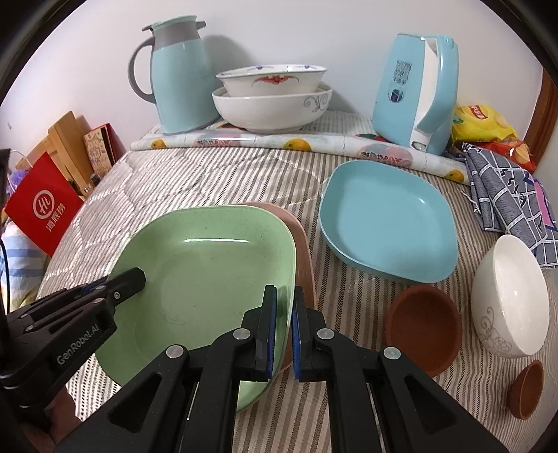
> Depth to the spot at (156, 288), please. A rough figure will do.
Approximately 15 cm
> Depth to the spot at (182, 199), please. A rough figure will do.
Approximately 24 cm
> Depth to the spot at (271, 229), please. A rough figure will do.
Approximately 15 cm
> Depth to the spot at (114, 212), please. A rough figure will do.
Approximately 24 cm
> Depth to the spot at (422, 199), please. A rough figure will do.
Approximately 21 cm
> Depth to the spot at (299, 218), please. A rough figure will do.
Approximately 22 cm
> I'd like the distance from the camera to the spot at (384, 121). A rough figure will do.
Approximately 29 cm
